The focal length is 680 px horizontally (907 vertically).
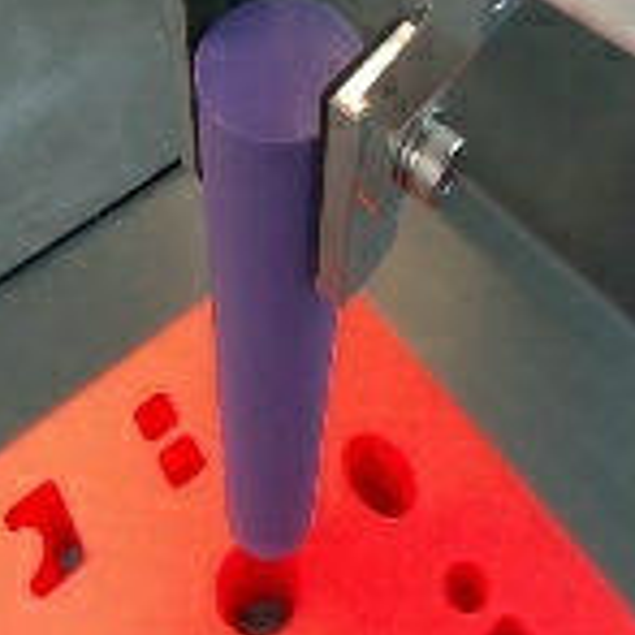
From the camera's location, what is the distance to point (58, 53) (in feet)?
1.56

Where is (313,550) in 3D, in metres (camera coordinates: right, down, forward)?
(-0.002, 0.077, 0.294)

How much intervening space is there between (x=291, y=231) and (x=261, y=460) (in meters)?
0.07

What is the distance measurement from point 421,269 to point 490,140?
83 millimetres

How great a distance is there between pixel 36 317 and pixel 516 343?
1.015 ft

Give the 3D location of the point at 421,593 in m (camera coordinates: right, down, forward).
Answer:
(0.043, 0.087, 0.286)

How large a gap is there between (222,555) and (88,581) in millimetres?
60

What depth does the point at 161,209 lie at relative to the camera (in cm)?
49.1

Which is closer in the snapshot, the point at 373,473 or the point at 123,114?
the point at 373,473

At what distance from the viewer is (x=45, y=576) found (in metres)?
0.29

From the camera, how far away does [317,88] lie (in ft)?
0.41

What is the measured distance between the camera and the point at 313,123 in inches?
4.72

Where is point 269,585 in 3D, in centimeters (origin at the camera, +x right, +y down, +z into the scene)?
(-2.2, 9.4, 31.2)

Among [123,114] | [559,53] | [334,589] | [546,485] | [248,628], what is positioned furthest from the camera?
[123,114]

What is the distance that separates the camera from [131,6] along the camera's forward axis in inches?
19.74

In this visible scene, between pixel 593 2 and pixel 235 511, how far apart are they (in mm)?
178

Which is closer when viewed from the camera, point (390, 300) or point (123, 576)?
point (123, 576)

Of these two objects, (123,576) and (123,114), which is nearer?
(123,576)

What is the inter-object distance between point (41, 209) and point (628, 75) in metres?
0.38

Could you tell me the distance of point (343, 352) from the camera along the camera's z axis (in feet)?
1.15

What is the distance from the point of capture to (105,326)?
1.423ft

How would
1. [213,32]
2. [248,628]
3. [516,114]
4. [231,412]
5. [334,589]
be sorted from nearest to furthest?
[213,32] → [231,412] → [334,589] → [248,628] → [516,114]

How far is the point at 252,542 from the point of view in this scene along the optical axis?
23.1 centimetres
